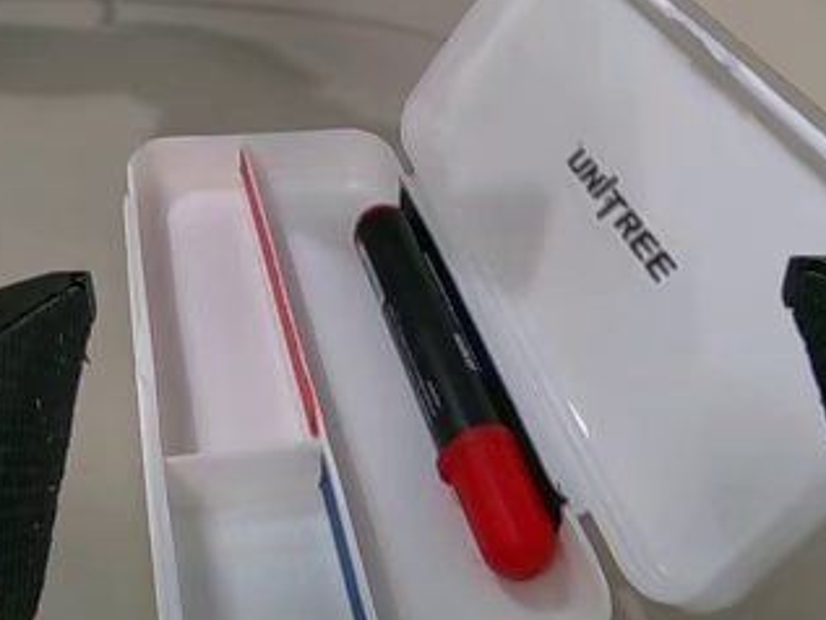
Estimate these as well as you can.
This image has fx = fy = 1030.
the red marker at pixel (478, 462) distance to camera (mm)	224
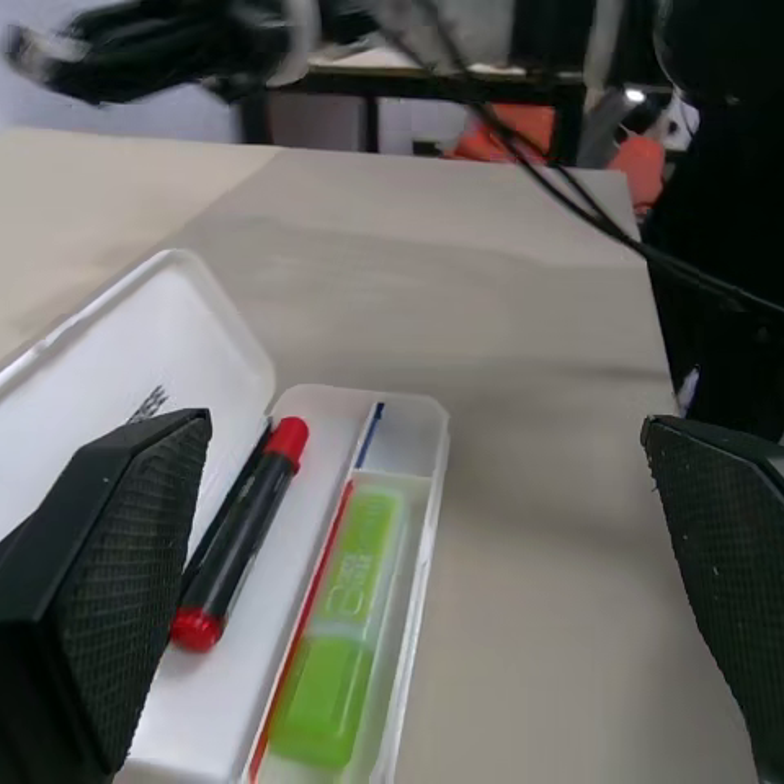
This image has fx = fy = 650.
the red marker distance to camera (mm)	218
